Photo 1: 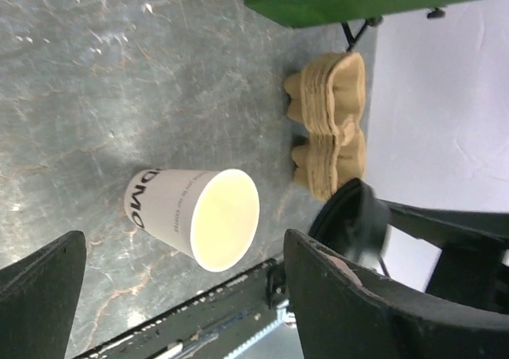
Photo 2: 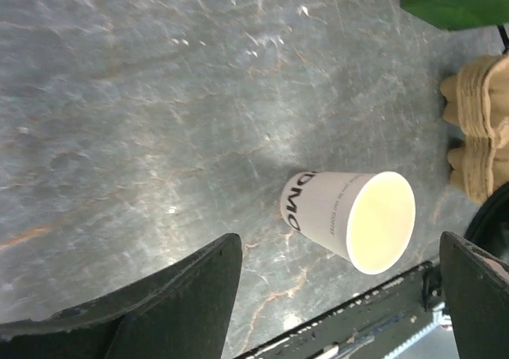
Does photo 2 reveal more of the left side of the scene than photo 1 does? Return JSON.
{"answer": "yes"}

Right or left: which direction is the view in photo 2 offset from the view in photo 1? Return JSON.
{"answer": "left"}

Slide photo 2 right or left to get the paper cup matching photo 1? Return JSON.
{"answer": "left"}

